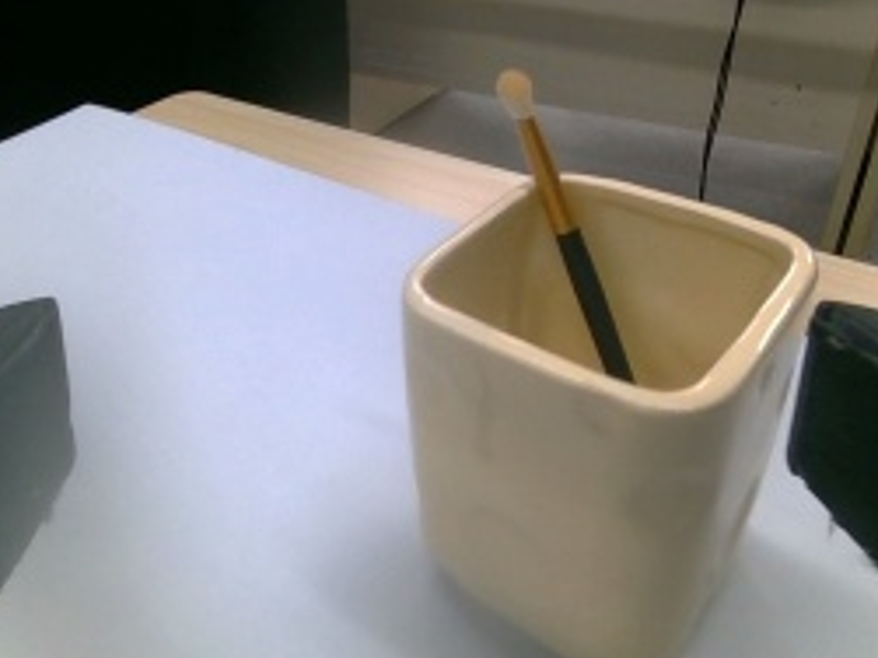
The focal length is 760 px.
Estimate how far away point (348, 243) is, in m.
0.418
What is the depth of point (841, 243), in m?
1.378
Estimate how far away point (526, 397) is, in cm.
16.8
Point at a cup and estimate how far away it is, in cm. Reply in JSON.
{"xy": [596, 435], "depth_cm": 16.0}
